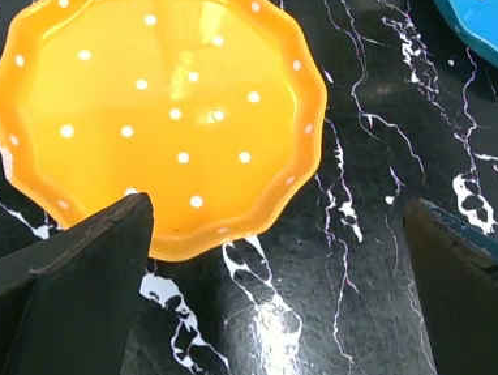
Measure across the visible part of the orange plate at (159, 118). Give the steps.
Physical span ≈ 19.3 cm
Opposite edges: (3, 52), (320, 157)
Span in pixels = √((320 - 3)² + (157 - 52)²) = 334 px
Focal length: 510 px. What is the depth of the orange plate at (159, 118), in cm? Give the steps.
Depth = focal length × physical span / span in pixels = 510 × 19.3 / 334 = 29.5 cm
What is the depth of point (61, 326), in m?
0.091
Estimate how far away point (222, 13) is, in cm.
34.2
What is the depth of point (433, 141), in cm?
36.1
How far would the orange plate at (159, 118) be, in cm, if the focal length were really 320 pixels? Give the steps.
Depth = focal length × physical span / span in pixels = 320 × 19.3 / 334 = 18.5 cm
